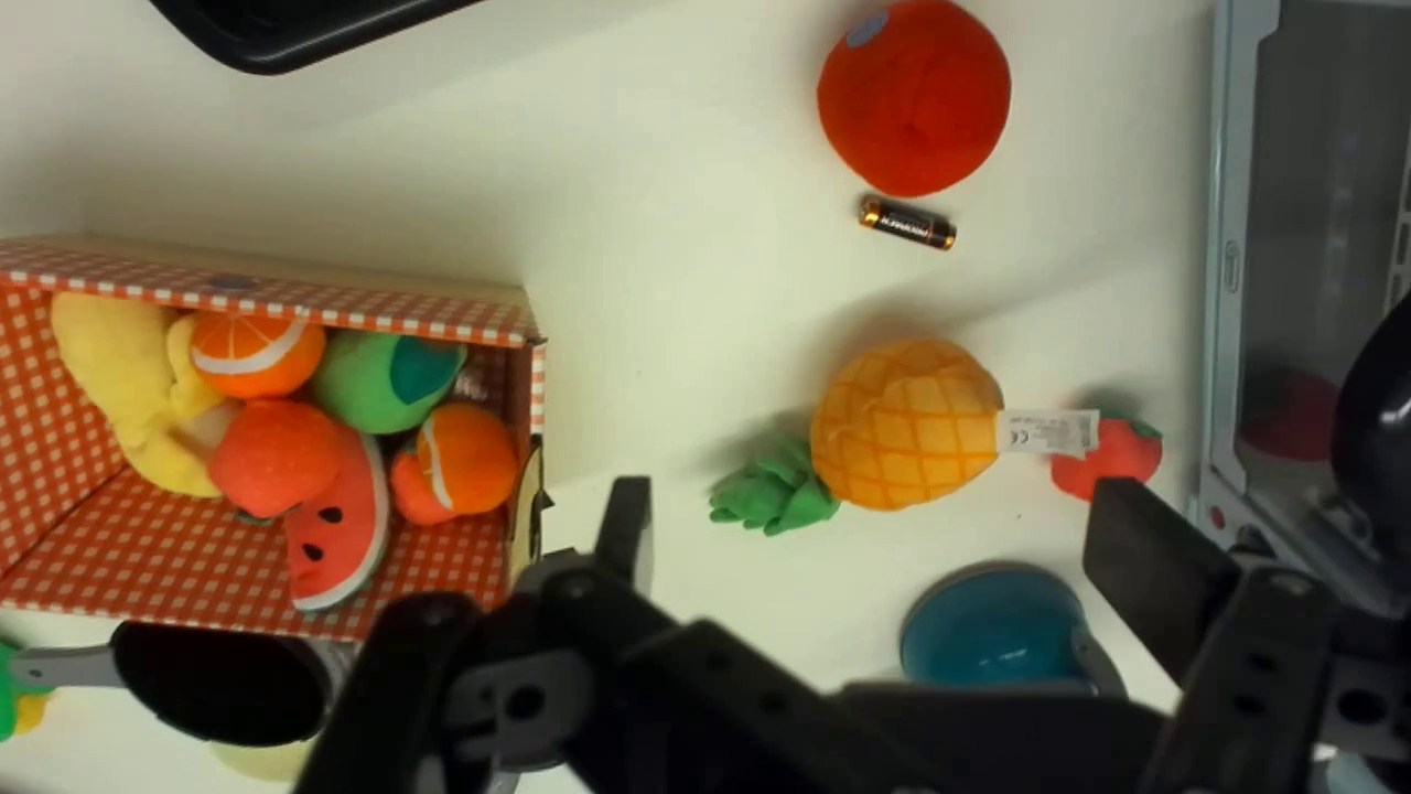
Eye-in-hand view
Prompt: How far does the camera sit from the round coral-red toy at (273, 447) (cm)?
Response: Looks like 36.0 cm.

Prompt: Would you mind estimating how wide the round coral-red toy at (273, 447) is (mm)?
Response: 52 mm, roughly.

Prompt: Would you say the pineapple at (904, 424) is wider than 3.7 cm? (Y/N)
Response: Y

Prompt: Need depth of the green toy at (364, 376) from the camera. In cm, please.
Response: It's about 37.6 cm away.

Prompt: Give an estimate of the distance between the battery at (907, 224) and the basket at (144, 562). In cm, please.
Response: It's about 43.2 cm.

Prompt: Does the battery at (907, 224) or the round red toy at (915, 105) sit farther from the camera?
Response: The battery, I'd say.

